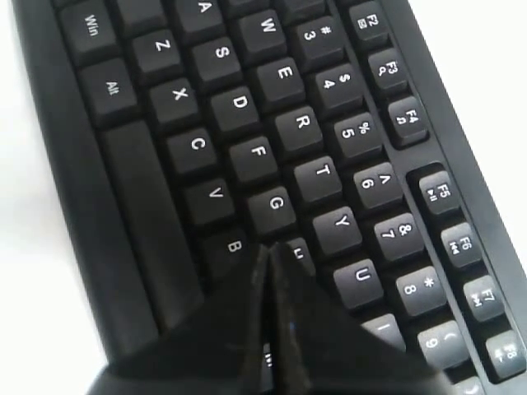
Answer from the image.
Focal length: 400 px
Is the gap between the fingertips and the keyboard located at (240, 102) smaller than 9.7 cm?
yes
